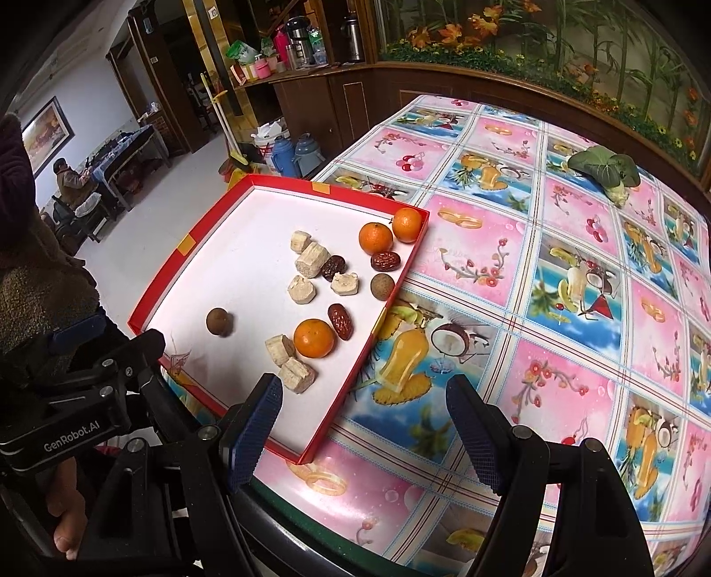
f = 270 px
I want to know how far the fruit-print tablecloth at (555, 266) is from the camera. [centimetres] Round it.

25 cm

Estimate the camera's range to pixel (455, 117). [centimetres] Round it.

44 cm

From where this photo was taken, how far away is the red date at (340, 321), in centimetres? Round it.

23 cm

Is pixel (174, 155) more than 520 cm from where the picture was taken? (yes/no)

no

